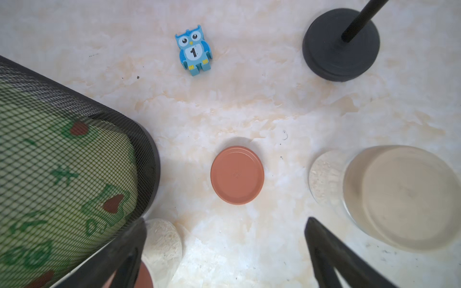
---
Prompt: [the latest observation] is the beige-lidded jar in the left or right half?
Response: right

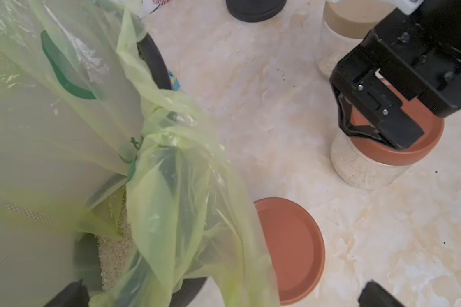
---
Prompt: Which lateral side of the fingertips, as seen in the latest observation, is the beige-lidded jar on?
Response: right

